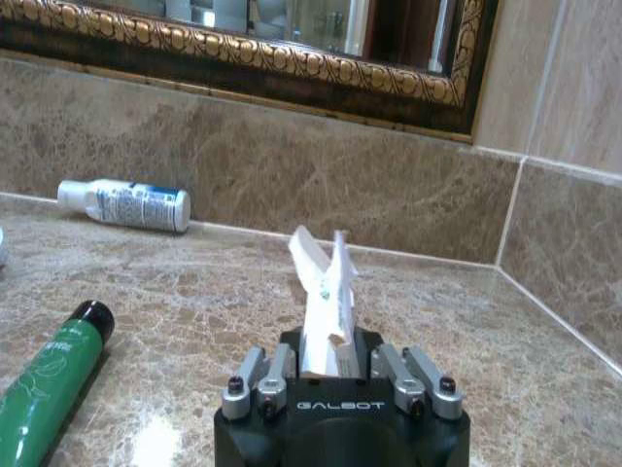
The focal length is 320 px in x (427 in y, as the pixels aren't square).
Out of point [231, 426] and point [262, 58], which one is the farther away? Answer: Given point [231, 426] and point [262, 58], the farther one from the lens is point [262, 58].
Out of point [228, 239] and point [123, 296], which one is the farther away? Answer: Given point [228, 239] and point [123, 296], the farther one from the lens is point [228, 239].
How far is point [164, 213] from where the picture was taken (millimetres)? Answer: The camera is separated from point [164, 213] by 364 mm.
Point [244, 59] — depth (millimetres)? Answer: The camera depth at point [244, 59] is 368 mm.
